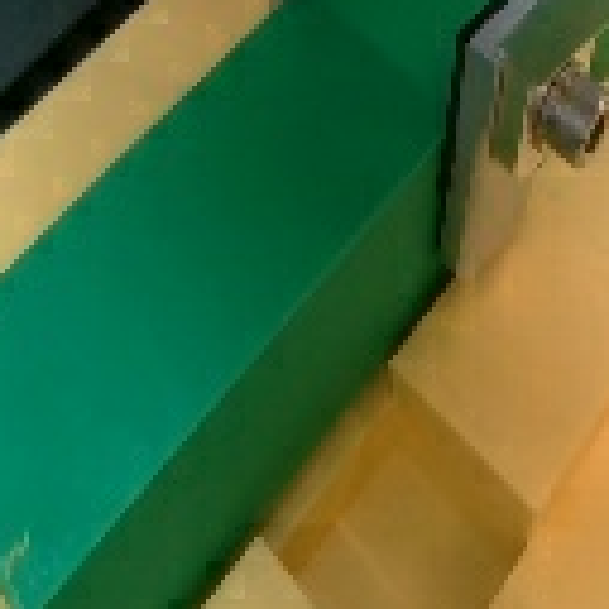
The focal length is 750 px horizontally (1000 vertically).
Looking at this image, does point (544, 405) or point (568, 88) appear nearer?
point (568, 88)

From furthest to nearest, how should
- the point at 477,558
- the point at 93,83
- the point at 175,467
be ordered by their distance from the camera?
the point at 93,83
the point at 477,558
the point at 175,467

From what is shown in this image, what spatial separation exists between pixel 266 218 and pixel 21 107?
0.581 feet

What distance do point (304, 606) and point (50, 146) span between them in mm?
100

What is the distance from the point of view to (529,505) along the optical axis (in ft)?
0.408

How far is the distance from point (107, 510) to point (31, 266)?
32mm

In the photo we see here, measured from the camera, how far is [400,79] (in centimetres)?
12.4

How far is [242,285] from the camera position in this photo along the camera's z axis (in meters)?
0.109

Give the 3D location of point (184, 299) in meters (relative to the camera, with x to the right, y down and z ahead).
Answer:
(-0.017, -0.001, 0.109)

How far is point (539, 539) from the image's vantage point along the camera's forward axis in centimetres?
12.9

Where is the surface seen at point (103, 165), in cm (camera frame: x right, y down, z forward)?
(-4.5, -2.3, 16.9)

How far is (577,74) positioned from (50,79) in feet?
0.673

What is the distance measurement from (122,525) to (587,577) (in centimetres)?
7.8

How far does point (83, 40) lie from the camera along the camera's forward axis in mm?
267

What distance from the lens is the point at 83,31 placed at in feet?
0.872

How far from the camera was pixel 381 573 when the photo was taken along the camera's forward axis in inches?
5.77

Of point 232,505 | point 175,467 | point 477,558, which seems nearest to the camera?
point 175,467

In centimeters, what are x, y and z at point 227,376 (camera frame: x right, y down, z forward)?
(-1.0, 0.7, 10.3)

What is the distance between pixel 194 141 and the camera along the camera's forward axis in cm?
12.0

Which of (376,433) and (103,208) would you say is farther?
(376,433)

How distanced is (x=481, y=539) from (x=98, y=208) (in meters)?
0.086

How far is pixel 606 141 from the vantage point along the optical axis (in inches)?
5.99

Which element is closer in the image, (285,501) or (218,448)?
(218,448)
